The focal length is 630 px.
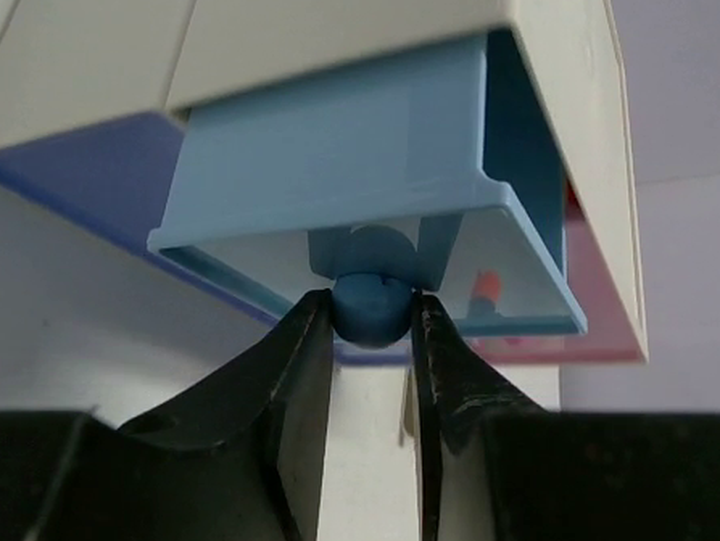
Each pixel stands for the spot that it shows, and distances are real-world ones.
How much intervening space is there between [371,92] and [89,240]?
0.449ft

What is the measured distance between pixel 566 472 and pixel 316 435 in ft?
0.324

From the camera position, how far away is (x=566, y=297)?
0.485 feet

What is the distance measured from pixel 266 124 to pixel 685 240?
0.933 m

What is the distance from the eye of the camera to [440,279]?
144mm

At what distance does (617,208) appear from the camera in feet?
0.775

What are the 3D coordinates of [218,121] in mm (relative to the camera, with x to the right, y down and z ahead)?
(-32, -34, 142)

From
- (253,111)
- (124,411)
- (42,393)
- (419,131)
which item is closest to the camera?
(419,131)

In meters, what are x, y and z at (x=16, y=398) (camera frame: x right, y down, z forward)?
(-0.102, 0.038, 0.195)

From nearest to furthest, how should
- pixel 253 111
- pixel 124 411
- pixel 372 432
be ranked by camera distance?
pixel 253 111, pixel 124 411, pixel 372 432

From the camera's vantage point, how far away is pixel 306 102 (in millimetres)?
132

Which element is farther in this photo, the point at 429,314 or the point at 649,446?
the point at 429,314

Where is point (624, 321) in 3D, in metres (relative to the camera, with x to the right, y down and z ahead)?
(0.099, 0.019, 0.232)

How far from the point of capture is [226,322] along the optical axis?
0.919ft

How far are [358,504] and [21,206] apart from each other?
247mm

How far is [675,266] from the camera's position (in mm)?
914

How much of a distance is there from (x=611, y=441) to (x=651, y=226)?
3.340 feet

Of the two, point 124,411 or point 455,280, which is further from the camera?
point 124,411

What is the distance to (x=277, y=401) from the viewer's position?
0.088 metres

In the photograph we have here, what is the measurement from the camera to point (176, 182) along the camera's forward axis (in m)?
0.141

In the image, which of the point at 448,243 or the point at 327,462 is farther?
the point at 327,462

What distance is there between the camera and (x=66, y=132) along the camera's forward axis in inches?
6.33

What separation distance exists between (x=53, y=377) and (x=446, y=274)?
137 mm
